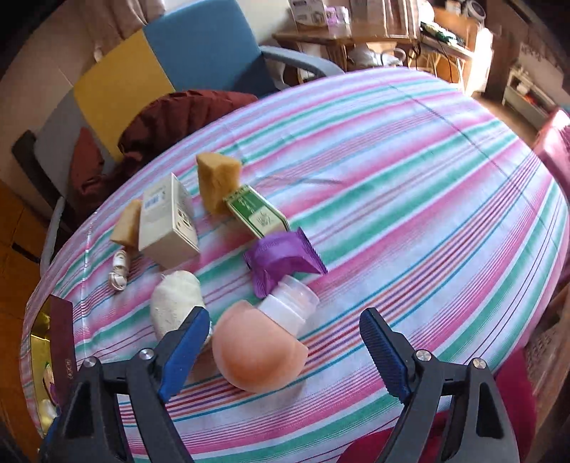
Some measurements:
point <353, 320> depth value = 0.165 metres
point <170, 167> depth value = 0.326 metres
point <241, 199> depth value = 0.214 metres
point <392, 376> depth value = 0.069 metres
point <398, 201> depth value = 0.204 metres
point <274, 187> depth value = 0.249 metres
